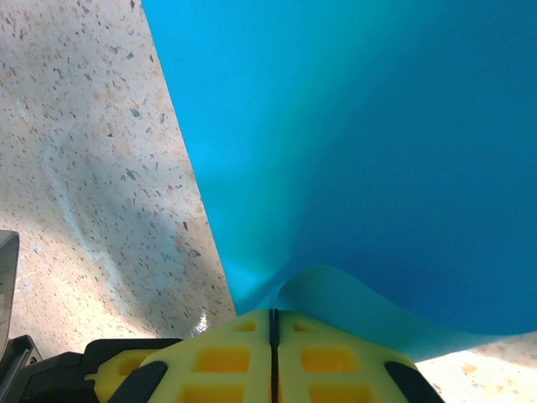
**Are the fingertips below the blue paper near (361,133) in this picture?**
Yes.

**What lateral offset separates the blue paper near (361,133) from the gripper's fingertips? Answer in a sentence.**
The lateral move that lines the hand up with the blue paper is 0.8 in to the right.

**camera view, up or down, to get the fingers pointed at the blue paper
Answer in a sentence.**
In this camera frame, the fingers aim at the blue paper once they move up.

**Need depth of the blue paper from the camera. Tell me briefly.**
The blue paper sits 2.9 in from the camera.

